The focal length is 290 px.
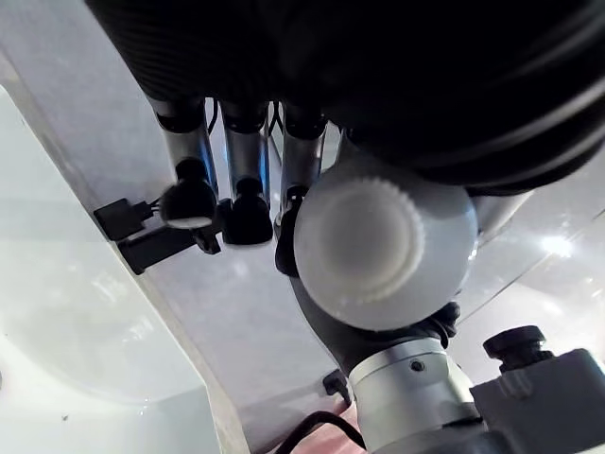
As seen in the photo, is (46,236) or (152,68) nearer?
(152,68)

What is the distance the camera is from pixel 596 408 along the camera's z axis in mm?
77

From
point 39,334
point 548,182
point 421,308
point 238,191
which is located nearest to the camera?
point 548,182

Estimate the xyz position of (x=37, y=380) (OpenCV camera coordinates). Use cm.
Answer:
(-28.5, 15.4, 29.1)

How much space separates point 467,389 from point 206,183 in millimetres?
123

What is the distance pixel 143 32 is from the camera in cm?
5.1

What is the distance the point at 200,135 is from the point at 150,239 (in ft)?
1.056

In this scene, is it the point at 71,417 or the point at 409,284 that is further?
the point at 71,417

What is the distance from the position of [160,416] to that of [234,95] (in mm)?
442

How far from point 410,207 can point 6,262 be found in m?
0.385

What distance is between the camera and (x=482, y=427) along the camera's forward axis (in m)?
0.075

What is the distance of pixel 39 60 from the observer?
34.2 cm

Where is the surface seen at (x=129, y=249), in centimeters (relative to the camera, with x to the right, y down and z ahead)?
(-23.9, 2.0, 37.6)

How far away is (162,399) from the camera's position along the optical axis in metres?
0.383

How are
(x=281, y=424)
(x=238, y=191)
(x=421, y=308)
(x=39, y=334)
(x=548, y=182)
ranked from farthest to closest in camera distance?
(x=281, y=424) > (x=39, y=334) > (x=238, y=191) > (x=421, y=308) > (x=548, y=182)

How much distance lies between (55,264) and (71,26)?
300 mm

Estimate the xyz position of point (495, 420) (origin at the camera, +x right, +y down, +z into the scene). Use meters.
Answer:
(0.050, 0.049, 0.073)

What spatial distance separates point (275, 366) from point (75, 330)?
377 millimetres

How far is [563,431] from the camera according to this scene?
0.250ft

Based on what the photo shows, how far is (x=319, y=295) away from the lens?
84 mm

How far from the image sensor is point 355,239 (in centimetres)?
7.9

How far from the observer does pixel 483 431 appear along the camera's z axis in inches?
2.92

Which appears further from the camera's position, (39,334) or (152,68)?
(39,334)
